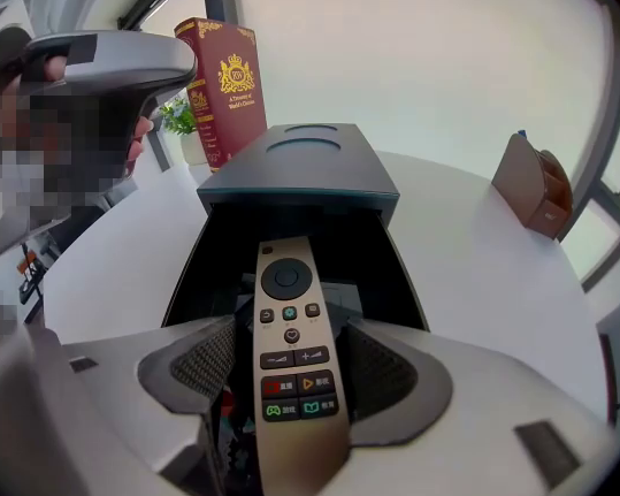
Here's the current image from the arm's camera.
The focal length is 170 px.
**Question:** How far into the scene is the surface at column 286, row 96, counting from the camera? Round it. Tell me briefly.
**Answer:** 18 in or so.

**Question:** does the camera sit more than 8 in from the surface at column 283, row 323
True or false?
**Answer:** false

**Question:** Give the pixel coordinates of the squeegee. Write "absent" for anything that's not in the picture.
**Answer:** absent

